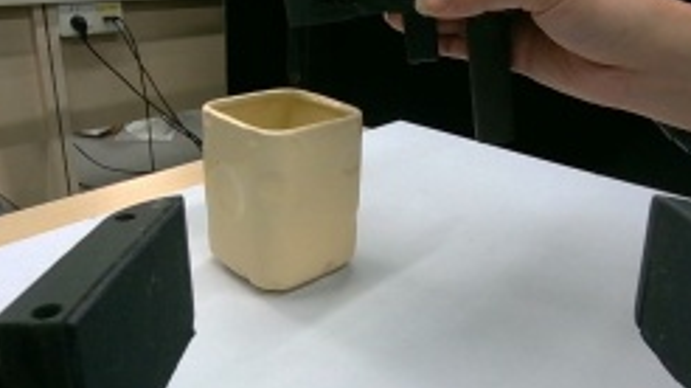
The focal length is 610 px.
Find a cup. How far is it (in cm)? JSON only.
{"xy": [282, 186], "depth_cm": 35.0}
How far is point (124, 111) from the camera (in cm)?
170.4
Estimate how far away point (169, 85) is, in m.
1.76
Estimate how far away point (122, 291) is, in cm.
7.4
